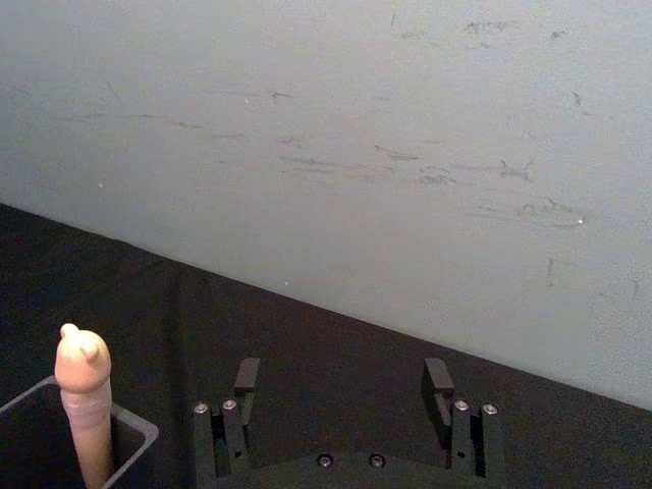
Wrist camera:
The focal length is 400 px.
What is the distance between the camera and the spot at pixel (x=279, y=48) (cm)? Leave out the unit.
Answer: 36.2
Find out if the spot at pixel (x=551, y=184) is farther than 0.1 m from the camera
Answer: Yes
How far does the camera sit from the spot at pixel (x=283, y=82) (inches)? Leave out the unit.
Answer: 14.7
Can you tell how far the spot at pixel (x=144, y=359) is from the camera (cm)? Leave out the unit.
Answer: 36.1
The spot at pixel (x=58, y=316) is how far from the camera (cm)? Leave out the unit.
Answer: 40.2
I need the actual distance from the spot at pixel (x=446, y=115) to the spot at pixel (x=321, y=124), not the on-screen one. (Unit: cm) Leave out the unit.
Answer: 11.3
